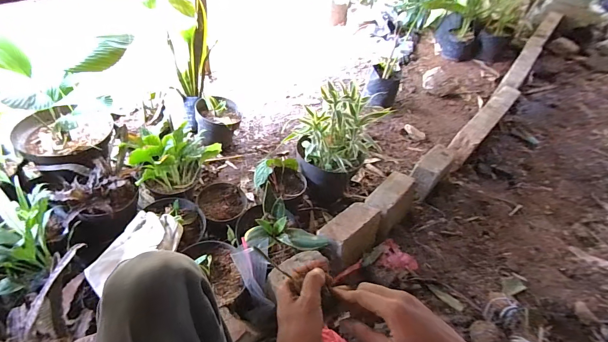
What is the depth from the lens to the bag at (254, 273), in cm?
75.5
